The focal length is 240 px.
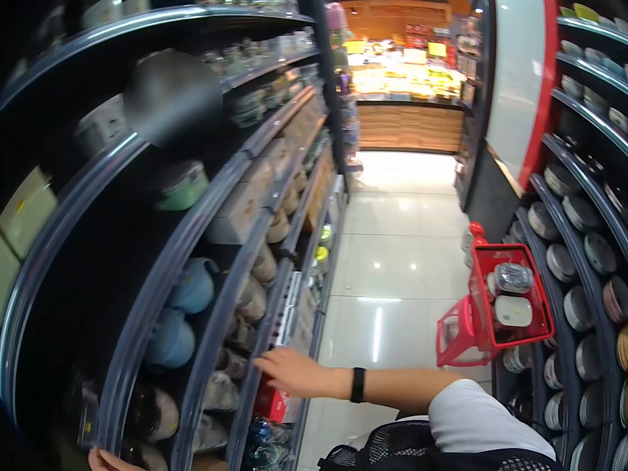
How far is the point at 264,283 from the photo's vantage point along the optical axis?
0.981m

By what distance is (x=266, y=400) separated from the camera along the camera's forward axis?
949 mm

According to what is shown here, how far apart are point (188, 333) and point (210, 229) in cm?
32.5

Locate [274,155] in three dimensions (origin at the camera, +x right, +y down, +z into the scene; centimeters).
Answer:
(-17.4, -34.0, 98.7)

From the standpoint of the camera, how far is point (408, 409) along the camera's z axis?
13.69 inches

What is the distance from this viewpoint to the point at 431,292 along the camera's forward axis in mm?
1769

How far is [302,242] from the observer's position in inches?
56.27

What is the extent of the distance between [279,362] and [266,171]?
0.736 meters

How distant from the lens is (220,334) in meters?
0.597

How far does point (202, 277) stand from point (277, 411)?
823 millimetres

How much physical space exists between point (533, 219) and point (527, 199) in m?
0.172

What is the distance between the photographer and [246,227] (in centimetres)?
76.7

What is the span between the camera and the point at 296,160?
117.8 cm

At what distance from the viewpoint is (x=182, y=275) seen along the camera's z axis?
0.593 m

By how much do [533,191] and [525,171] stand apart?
0.413 feet

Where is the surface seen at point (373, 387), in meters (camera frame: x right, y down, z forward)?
(0.098, 0.263, 0.349)

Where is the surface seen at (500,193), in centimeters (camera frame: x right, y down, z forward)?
(129.7, -31.5, 130.8)

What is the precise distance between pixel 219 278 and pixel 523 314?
3.924ft
